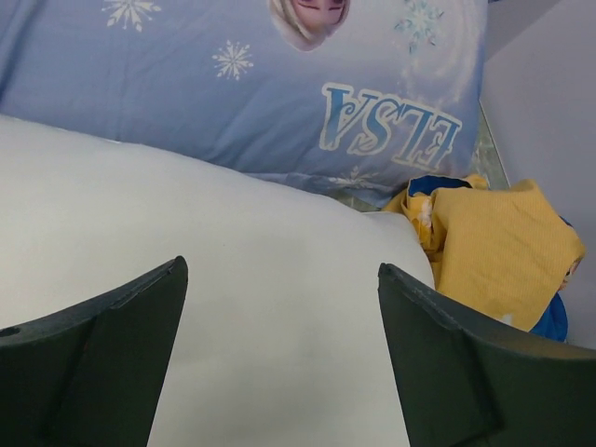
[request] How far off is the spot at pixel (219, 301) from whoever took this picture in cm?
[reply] Approximately 22.1cm.
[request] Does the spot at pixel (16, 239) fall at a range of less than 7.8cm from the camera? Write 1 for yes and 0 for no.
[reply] 0
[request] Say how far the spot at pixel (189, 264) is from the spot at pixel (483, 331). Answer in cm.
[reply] Approximately 17.8cm.
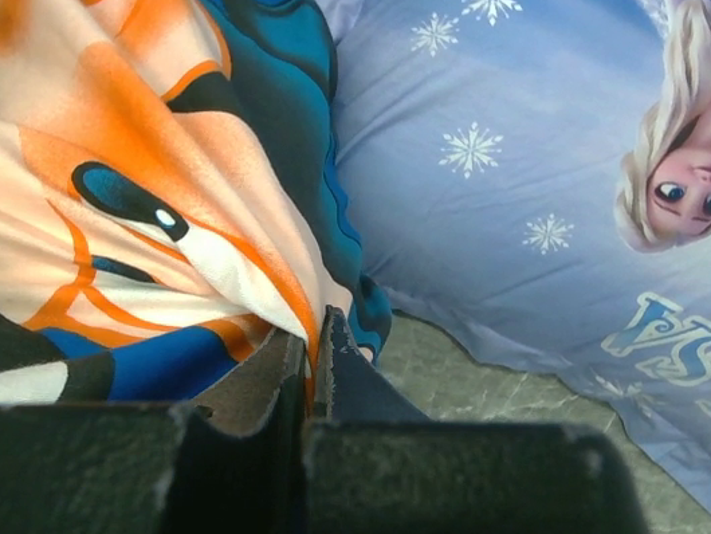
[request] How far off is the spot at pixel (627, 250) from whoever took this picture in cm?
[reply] Approximately 40.2cm.
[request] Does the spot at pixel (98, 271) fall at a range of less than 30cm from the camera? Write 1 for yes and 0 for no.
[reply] 1
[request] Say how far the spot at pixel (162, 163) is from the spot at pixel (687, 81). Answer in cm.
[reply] Approximately 39.2cm.
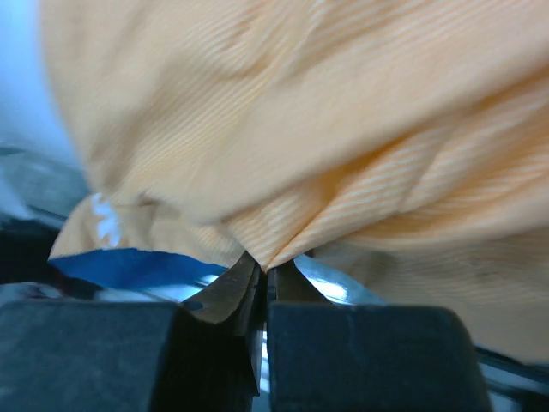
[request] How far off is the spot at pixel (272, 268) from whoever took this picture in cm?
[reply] Approximately 10.6cm.
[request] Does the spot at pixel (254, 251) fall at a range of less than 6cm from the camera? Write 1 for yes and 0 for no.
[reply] 0
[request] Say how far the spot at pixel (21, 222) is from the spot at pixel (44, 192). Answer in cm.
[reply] Approximately 5.6cm.
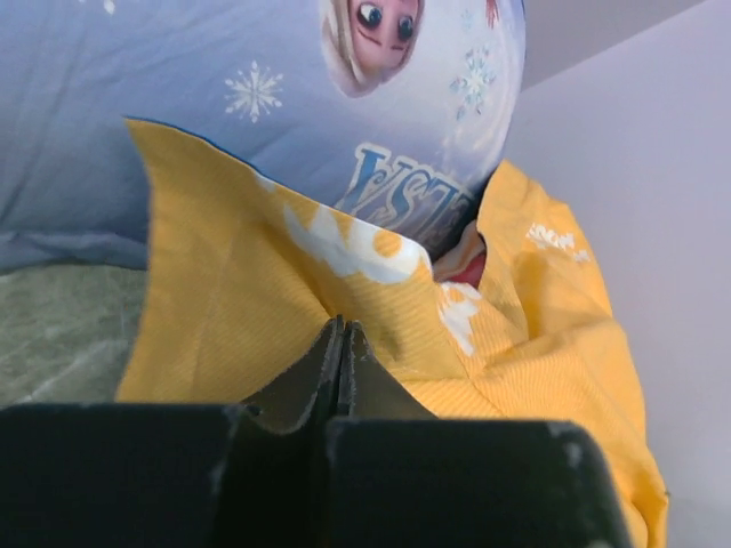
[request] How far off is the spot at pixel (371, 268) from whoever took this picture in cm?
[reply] Approximately 14.3cm.
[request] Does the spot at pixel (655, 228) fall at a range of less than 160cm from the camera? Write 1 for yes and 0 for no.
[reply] 1
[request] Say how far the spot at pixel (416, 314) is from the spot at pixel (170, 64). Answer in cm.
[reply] Approximately 17.4cm.
